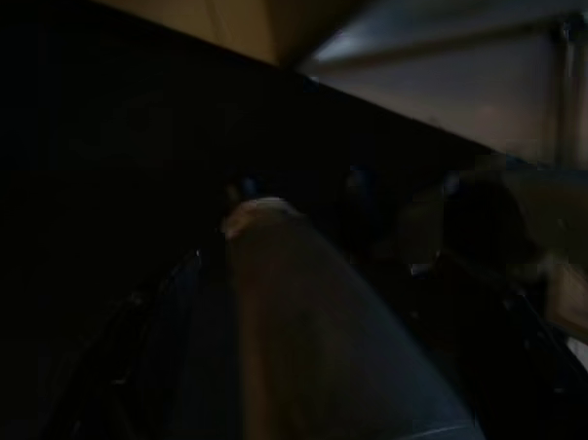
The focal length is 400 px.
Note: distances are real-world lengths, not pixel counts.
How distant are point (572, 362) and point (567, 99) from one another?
851 mm

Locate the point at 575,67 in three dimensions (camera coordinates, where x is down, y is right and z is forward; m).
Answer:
(-0.275, 0.508, 0.715)

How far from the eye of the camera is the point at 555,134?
30.51 inches

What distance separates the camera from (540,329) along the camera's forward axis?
0.252ft

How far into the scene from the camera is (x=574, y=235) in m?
0.221

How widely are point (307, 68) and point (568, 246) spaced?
1.509ft

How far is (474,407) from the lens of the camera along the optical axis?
0.091 metres

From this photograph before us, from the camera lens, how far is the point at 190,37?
575 mm

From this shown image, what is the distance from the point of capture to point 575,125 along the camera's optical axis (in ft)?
2.414

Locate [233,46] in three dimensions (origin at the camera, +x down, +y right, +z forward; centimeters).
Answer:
(-25.9, -9.0, 58.6)

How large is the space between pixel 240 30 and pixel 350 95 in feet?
0.643

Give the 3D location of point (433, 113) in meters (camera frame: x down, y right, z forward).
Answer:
(-0.187, 0.244, 0.695)

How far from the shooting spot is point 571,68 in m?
0.722

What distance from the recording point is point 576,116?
0.730m

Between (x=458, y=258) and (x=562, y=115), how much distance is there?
82.9 centimetres

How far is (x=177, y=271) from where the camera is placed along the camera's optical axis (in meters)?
0.097

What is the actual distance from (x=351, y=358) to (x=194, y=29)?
577mm

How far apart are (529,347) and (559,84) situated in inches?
34.06
